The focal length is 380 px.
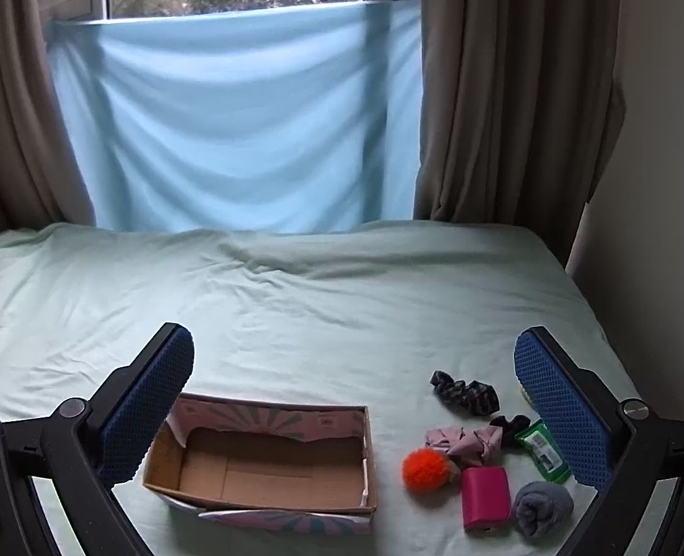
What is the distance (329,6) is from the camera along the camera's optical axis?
0.837 meters

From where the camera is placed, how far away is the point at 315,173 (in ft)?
3.613

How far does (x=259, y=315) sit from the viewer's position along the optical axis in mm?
806

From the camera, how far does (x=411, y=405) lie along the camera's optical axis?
0.626 meters

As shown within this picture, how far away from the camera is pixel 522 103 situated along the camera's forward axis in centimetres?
82.4

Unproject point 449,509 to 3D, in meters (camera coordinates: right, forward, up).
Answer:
(0.150, 0.469, -0.345)

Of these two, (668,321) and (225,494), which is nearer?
(225,494)

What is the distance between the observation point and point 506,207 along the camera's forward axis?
1015mm

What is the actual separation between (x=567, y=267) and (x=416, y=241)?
0.569 m

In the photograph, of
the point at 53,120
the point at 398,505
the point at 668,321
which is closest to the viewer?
the point at 398,505

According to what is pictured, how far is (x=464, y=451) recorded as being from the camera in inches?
20.25

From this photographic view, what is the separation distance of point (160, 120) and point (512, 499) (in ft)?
4.085

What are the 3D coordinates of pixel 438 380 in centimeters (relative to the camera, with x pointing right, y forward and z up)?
(16.6, 63.9, -18.3)

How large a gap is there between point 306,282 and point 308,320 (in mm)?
111

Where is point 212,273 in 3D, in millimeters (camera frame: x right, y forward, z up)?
(-320, 910, 5)

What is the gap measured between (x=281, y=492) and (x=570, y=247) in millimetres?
1033

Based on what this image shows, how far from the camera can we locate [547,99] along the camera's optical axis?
2.729ft

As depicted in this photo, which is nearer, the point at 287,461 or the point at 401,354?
the point at 287,461

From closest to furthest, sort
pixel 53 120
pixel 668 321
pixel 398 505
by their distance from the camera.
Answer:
pixel 398 505 < pixel 668 321 < pixel 53 120

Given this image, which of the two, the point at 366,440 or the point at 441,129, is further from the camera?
the point at 441,129

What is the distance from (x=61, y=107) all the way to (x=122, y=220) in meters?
0.458

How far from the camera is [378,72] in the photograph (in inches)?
37.18

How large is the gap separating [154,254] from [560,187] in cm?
118.4
